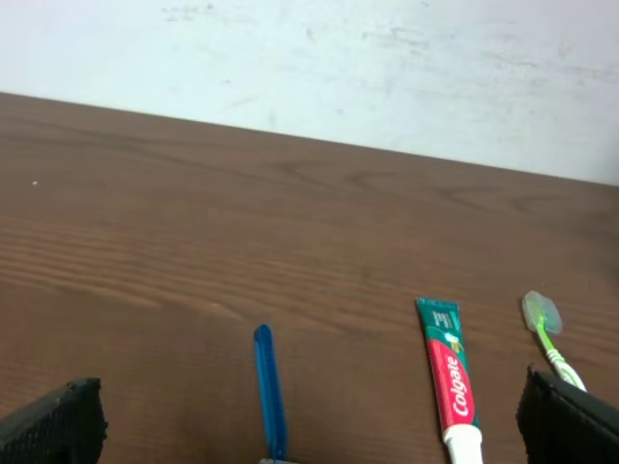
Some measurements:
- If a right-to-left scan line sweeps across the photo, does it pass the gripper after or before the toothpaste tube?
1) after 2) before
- 1
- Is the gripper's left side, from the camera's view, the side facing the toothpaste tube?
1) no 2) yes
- 1
